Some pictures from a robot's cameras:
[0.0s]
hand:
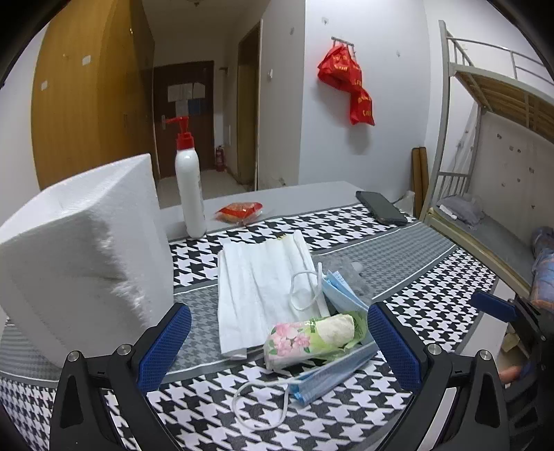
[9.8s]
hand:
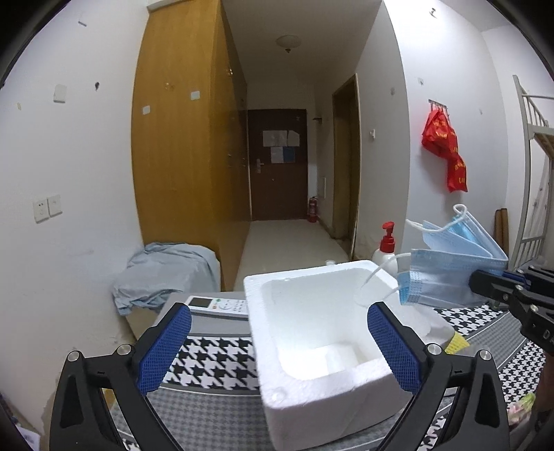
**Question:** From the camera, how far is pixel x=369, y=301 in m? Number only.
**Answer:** 0.251

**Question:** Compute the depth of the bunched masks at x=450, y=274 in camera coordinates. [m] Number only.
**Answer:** 0.127

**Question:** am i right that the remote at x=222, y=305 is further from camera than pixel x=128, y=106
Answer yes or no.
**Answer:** no

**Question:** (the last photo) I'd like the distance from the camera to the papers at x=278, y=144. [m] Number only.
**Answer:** 3.441

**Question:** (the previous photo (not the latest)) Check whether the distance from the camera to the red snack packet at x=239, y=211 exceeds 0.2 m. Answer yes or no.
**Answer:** yes

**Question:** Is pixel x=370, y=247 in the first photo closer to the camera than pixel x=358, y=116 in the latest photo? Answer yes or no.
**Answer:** yes

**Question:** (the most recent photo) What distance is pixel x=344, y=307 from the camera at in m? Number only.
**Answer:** 0.279

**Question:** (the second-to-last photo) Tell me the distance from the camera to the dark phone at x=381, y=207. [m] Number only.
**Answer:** 0.441

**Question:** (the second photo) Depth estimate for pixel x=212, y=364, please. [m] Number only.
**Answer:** 0.294

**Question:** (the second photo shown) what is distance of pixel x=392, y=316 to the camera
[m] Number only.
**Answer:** 0.088

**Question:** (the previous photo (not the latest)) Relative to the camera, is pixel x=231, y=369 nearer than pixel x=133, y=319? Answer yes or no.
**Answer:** no

